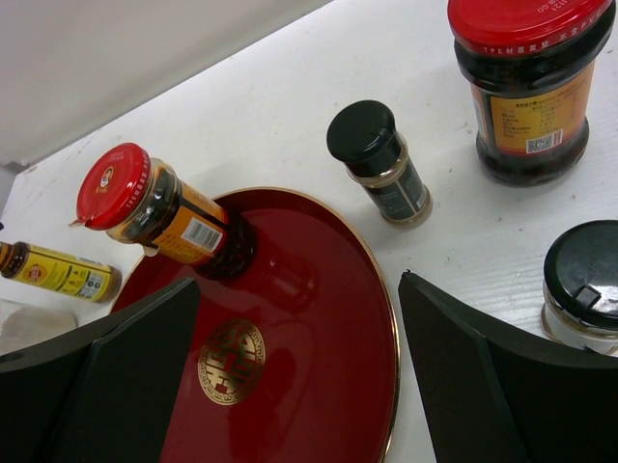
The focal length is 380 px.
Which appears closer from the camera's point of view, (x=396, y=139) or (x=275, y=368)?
(x=396, y=139)

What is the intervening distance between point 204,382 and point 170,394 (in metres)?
0.220

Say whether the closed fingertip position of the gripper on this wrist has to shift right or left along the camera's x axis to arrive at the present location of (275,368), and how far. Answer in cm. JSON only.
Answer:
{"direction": "left", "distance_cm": 2.2}

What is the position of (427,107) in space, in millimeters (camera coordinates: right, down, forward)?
(100, -109, 325)

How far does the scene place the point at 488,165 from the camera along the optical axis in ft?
0.847

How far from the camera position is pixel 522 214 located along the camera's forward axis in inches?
10.01

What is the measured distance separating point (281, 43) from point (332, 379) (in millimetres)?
392

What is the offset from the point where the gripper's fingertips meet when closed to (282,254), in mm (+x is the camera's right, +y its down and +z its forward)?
(-20, -2, 185)

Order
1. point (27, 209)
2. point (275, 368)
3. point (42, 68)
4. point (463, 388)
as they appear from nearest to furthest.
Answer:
point (463, 388) < point (275, 368) < point (42, 68) < point (27, 209)

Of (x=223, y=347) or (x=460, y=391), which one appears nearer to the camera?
(x=460, y=391)

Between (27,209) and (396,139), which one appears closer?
(396,139)

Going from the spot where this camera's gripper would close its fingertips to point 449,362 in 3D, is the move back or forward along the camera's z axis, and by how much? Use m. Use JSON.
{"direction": "back", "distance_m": 0.053}

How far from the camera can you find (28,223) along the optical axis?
0.608 m

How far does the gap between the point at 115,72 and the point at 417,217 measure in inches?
20.68

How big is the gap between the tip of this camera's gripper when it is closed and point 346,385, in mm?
145

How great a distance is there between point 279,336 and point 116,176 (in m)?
0.168

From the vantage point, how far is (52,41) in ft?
1.679

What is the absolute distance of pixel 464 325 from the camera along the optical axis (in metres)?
0.091

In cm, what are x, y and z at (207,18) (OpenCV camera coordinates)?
(-13.7, -28.7, 49.9)

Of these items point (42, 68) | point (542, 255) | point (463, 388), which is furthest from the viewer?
point (42, 68)

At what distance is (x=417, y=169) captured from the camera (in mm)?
306

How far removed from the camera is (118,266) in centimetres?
44.5

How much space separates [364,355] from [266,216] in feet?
0.522

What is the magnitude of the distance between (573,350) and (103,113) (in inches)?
28.64

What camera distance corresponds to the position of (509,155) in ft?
0.761

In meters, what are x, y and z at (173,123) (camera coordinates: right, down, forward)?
(-0.185, -0.150, 0.510)

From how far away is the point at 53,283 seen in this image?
37.6 cm
